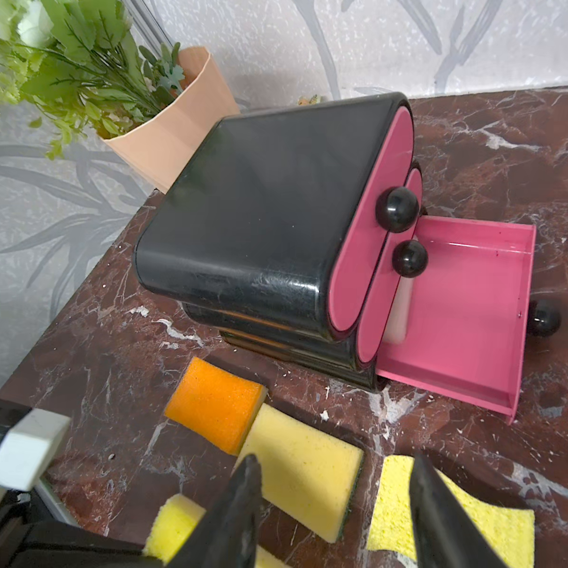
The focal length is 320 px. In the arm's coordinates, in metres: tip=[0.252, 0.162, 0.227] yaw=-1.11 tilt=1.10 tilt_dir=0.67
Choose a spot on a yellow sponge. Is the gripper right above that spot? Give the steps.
Yellow sponge: at (504, 525)
Going straight down, the gripper lands at: (430, 502)
Gap right in the image: about 0.051 m
Gap up in the image: about -0.014 m
Image right, in the arm's axes = (cos(yaw), sin(yaw)) = (cos(-1.11), sin(-1.11)) = (0.445, -0.896)
Image up, in the arm's axes = (-sin(yaw), cos(yaw)) = (0.896, 0.445)
Move = gap right * image right + gap up * image up = 0.051 * (0.445, -0.896) + (-0.014) * (0.896, 0.445) = (0.010, -0.052) m
New position = tip + move = (0.252, 0.162) + (0.010, -0.052) = (0.262, 0.110) m
Length of the move = sqrt(0.010^2 + (-0.052)^2) = 0.053 m
Lined up (within 0.02 m)? 0.053 >= 0.02, so no
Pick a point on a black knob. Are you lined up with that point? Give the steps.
Black knob: at (396, 204)
Going straight down, the gripper lands at: (430, 502)
Gap right in the image: about 0.023 m (measured in the arm's xy plane; from this camera angle, the point appears left of the landing spot)
Gap up in the image: about 0.155 m
Image right, in the arm's axes = (cos(yaw), sin(yaw)) = (cos(-1.11), sin(-1.11)) = (0.445, -0.896)
Image up, in the arm's axes = (-sin(yaw), cos(yaw)) = (0.896, 0.445)
Move = gap right * image right + gap up * image up = 0.023 * (0.445, -0.896) + 0.155 * (0.896, 0.445) = (0.149, 0.048) m
New position = tip + move = (0.252, 0.162) + (0.149, 0.048) = (0.401, 0.210) m
Length of the move = sqrt(0.149^2 + 0.048^2) = 0.157 m
Lined up (within 0.02 m)? 0.157 >= 0.02, so no
